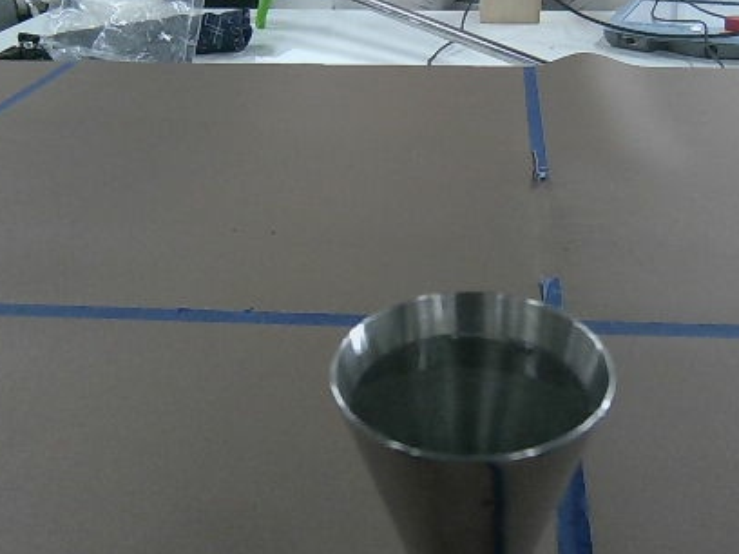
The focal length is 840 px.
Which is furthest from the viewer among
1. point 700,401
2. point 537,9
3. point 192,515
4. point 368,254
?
point 537,9

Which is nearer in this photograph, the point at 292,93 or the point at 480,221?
the point at 480,221

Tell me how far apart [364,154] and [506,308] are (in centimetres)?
39.6

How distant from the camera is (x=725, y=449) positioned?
0.943 feet

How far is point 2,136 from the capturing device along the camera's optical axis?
600 millimetres

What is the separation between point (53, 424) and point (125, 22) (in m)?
0.77

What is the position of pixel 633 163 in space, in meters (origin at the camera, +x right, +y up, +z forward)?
(0.164, 0.070, 0.510)

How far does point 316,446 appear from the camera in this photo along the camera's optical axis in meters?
0.30

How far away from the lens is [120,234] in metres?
0.46

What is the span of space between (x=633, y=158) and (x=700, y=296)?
0.17 meters

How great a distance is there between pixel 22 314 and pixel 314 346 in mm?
138

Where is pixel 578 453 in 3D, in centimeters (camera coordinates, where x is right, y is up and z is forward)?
(3.4, -2.9, 13.5)

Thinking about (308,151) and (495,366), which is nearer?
(495,366)

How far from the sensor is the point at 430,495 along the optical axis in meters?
0.14

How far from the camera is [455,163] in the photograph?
0.52 meters

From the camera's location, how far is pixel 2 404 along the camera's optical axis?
33.6cm

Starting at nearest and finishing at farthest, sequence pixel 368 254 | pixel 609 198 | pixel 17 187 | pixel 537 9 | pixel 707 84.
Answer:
pixel 368 254
pixel 609 198
pixel 17 187
pixel 707 84
pixel 537 9

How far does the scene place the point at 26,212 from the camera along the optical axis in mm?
490

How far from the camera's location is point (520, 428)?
155 millimetres

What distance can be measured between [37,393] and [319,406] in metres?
0.11

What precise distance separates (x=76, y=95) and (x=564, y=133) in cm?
38.2

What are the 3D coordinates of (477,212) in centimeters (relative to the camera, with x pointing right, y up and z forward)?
(6.0, 3.6, 46.2)

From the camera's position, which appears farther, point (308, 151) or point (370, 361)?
point (308, 151)
